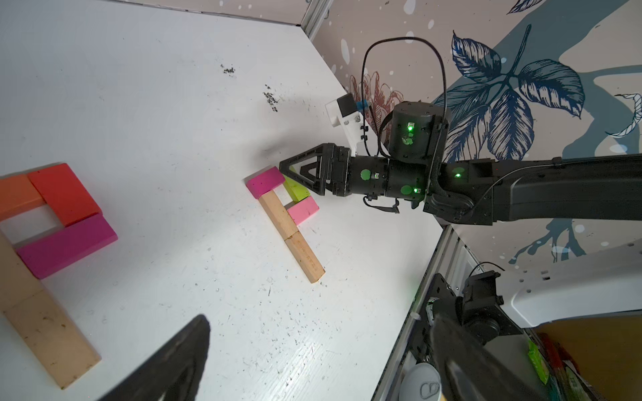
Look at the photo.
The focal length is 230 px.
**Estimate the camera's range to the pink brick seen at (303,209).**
38.5 cm

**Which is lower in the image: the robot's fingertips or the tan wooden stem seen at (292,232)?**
the robot's fingertips

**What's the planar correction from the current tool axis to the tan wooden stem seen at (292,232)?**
left 4.2 cm, down 11.9 cm

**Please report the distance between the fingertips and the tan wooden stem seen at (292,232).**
26.1 cm

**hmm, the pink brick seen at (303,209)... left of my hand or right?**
left

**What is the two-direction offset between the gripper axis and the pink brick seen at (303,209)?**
left 2.8 cm, down 10.4 cm

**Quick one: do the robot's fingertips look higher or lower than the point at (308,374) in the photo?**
higher

